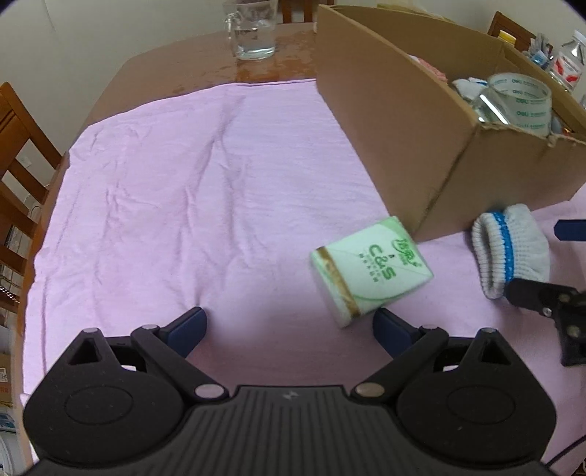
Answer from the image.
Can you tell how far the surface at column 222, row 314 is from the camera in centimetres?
15.3 cm
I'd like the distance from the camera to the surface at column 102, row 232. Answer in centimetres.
18.1 cm
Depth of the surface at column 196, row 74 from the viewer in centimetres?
31.6 cm
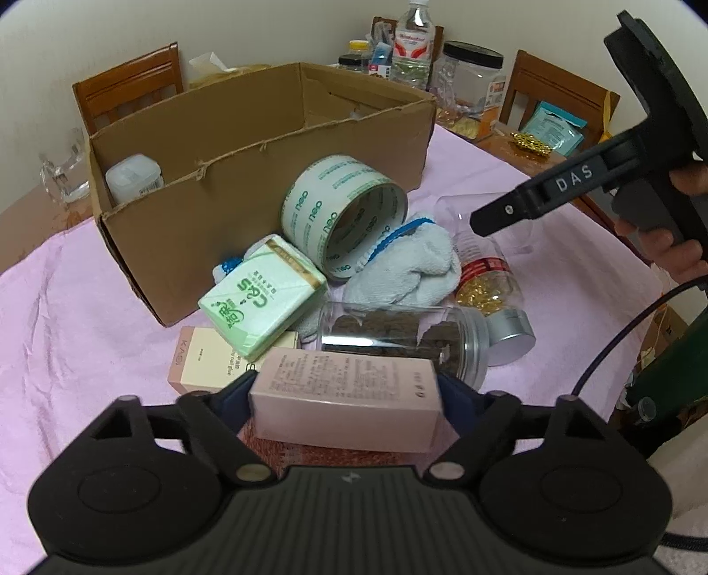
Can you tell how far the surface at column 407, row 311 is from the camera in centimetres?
18.9 cm
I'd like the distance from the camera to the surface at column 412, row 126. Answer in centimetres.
25.9 cm
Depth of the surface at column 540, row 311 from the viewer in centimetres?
23.7 cm
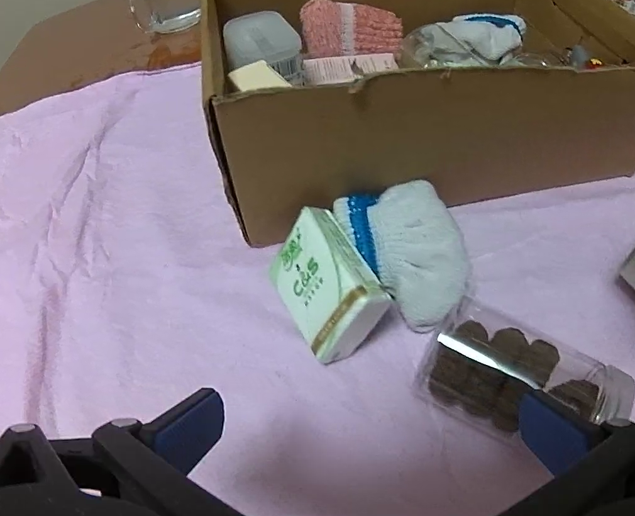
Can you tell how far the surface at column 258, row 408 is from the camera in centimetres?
21.7 cm
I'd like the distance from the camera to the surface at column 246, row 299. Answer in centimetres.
25.3 cm
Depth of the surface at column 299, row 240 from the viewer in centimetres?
23.0 cm
